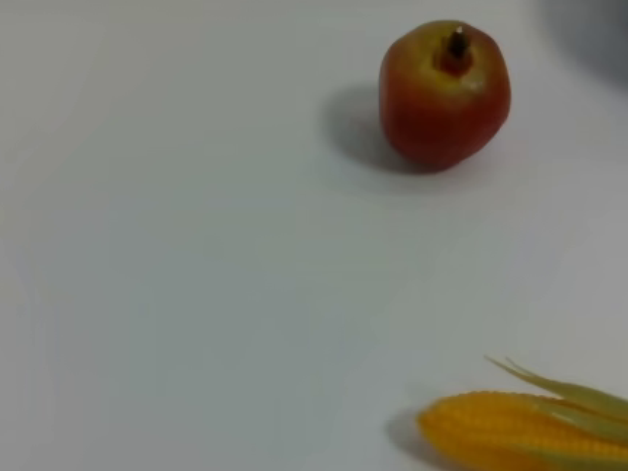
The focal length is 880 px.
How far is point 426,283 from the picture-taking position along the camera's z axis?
495 mm

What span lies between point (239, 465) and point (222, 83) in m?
0.290

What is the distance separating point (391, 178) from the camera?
55.1 centimetres

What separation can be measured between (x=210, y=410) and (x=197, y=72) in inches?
10.70

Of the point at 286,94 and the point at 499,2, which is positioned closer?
the point at 286,94

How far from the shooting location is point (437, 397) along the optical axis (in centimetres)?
44.4

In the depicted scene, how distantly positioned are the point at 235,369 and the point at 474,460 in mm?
130

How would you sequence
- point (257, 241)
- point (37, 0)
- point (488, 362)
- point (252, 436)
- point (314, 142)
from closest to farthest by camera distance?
1. point (252, 436)
2. point (488, 362)
3. point (257, 241)
4. point (314, 142)
5. point (37, 0)

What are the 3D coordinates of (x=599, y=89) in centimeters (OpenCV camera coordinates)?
(19.4, -9.9, 61.4)

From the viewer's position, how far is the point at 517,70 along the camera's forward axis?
627mm

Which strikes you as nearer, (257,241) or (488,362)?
(488,362)

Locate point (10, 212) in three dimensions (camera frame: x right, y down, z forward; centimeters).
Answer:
(-17.9, -1.4, 52.5)

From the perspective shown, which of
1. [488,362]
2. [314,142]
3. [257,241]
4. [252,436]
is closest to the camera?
[252,436]

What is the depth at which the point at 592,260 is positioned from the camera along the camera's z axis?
509mm

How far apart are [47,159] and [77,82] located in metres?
0.077

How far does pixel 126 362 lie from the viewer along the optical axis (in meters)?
0.455

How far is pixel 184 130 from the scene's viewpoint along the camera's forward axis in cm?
57.8

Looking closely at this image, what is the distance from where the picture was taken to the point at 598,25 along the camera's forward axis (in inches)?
26.16

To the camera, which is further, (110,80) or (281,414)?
(110,80)

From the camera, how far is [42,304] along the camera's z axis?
18.84 inches

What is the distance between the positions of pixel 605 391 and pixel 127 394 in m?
0.242

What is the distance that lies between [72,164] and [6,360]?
0.148 m

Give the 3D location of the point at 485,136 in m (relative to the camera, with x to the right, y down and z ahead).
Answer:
(0.099, -0.057, 0.518)
